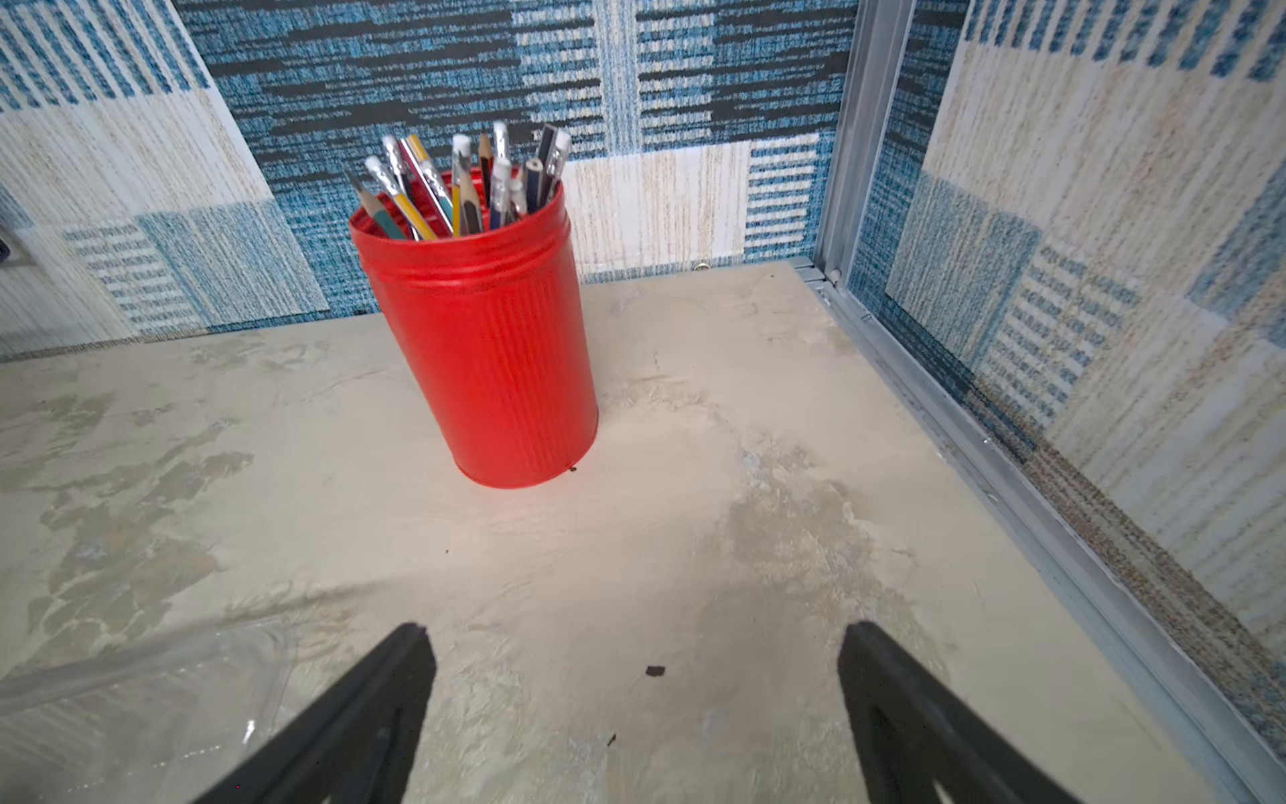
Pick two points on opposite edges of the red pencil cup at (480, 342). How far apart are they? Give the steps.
Actual span ≈ 10.2 cm
Endpoints: (404, 354), (583, 327)
Span in pixels = √((583 - 404)² + (354 - 327)²) = 181 px
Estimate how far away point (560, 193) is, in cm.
23.7
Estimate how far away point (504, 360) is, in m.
0.246
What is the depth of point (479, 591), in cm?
24.8
